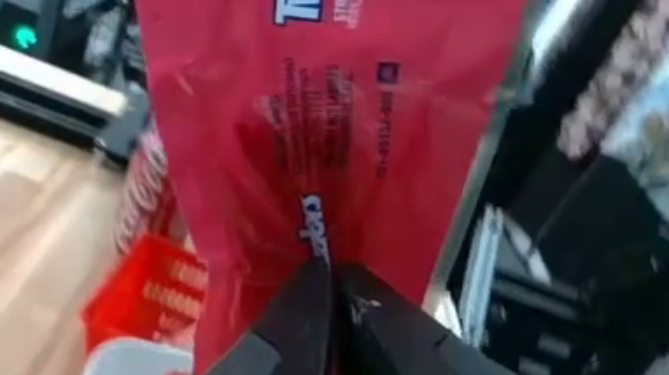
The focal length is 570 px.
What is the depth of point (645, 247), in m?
0.683
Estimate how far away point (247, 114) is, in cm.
10.1
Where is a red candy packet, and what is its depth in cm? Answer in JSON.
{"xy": [333, 13], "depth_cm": 9.3}
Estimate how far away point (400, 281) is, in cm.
11.2
